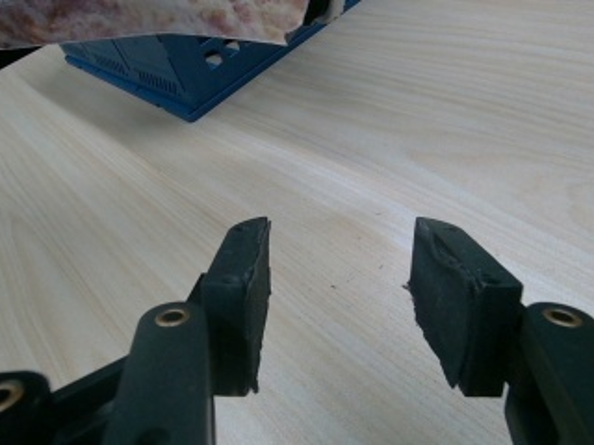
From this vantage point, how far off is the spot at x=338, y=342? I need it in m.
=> 0.16
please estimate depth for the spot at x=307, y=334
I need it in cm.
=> 16
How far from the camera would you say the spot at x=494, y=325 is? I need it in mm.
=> 69
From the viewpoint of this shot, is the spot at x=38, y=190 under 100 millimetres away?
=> no
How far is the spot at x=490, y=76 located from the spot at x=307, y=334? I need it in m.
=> 0.19
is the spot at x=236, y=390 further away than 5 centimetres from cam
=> yes
